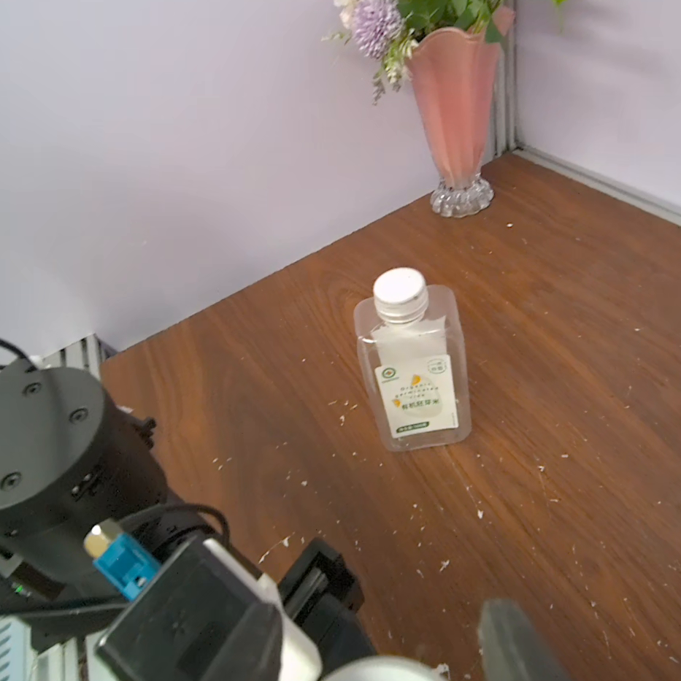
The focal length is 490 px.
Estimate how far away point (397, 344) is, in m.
0.368
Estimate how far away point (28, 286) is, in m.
0.607
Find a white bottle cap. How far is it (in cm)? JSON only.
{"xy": [403, 296], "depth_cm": 35.7}
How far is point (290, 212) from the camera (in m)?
0.712
